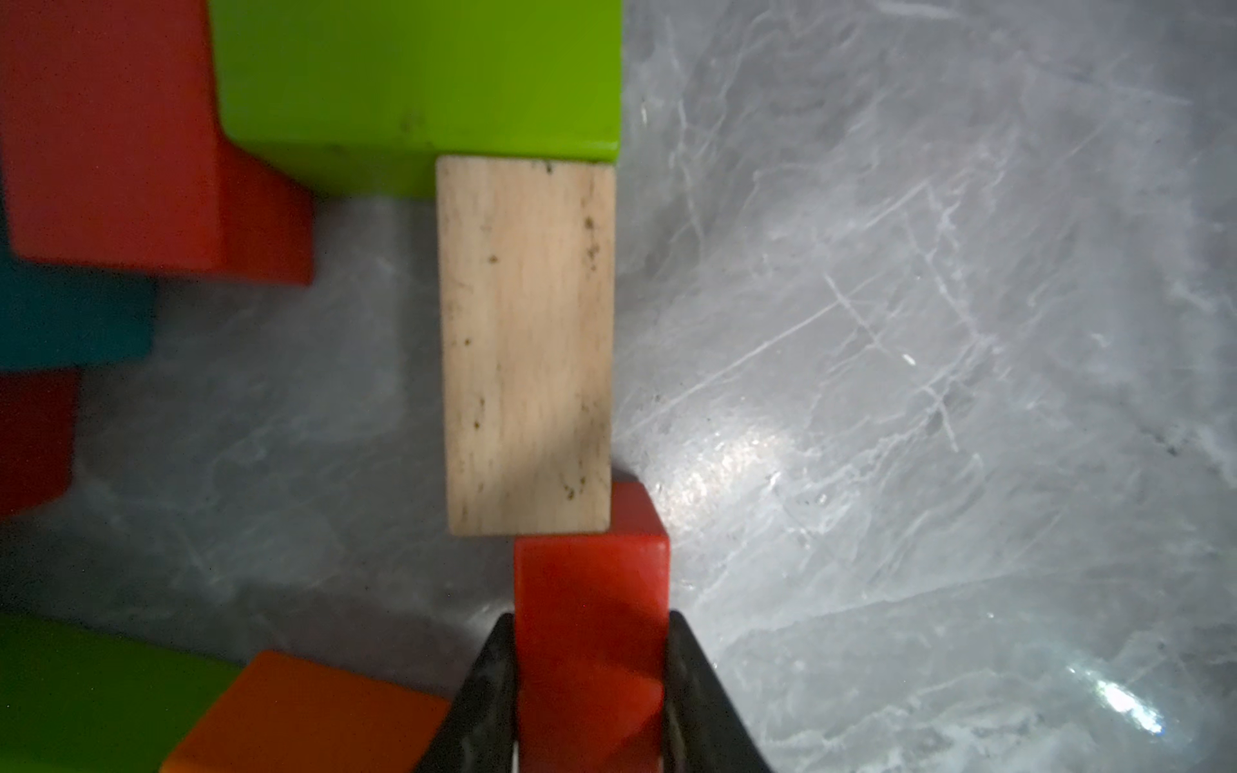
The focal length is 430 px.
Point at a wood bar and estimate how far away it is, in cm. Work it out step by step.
Position in the image: (528, 348)
Opposite edges: (441, 345), (613, 345)
Size in the image = 613 − 441 = 172 px
True size ≈ 2.9 cm
Distance = focal length × true size ÷ size in the image = 430 × 2.9 ÷ 172 = 7.2 cm
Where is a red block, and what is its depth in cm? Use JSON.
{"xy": [592, 575], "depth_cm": 7.9}
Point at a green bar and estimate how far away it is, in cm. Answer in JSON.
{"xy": [419, 80], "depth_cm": 6.6}
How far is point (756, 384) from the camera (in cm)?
10.9
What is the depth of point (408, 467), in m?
0.102
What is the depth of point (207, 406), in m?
0.096
